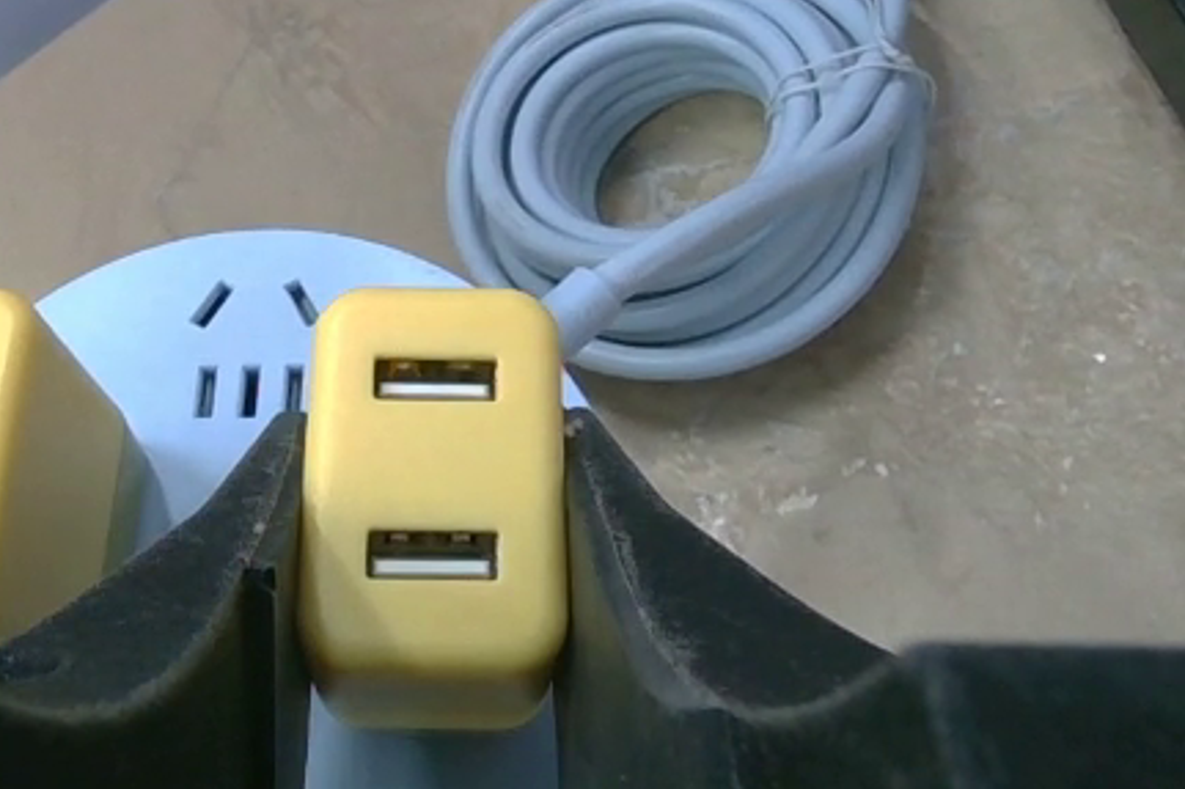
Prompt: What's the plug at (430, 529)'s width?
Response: 1.0 inches

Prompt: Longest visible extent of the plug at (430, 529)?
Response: 1.7 inches

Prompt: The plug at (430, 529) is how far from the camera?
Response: 4.4 inches

